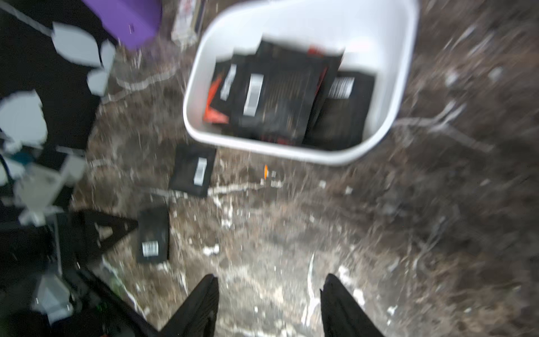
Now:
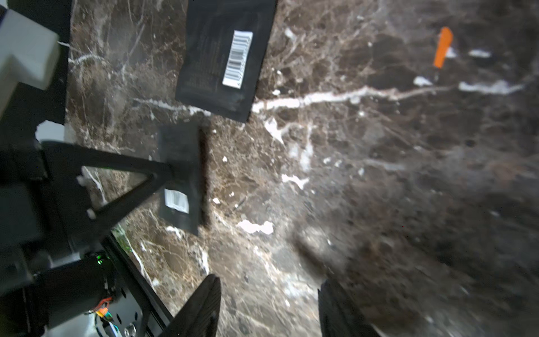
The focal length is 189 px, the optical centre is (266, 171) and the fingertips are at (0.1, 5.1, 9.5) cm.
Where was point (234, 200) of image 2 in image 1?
[200, 239]
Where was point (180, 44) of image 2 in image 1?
[171, 162]
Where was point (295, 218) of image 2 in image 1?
[228, 240]
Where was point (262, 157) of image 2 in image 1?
[212, 215]
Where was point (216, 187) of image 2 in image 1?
[191, 234]
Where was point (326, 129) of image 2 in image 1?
[237, 200]
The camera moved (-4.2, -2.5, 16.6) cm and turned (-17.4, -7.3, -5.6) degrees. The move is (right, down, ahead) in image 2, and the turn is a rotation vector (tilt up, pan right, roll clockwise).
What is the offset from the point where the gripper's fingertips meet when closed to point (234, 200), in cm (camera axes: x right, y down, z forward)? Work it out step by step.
Match in image 1: (200, 239)
Lens distortion: small, but non-square pixels can throw off triangulation
Depth by eye ≈ 14.7 cm
Right of the camera ≈ -2.5 cm
Down from the camera ≈ 2.1 cm
Offset = (right, down, depth) − fingertips = (-2.5, 2.1, 14.7) − (0.1, 5.1, 9.5) = (-2.6, -3.0, 5.2) cm
Between the fingers? no
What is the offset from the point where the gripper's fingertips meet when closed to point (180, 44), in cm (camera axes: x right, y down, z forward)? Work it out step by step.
Match in image 1: (171, 162)
Lens distortion: small, but non-square pixels can throw off triangulation
Depth by eye ≈ 17.6 cm
Right of the camera ≈ -8.1 cm
Down from the camera ≈ -11.1 cm
Offset = (right, down, depth) − fingertips = (-8.1, -11.1, 17.6) − (0.1, 5.1, 9.5) = (-8.2, -16.2, 8.1) cm
Between the fingers? no
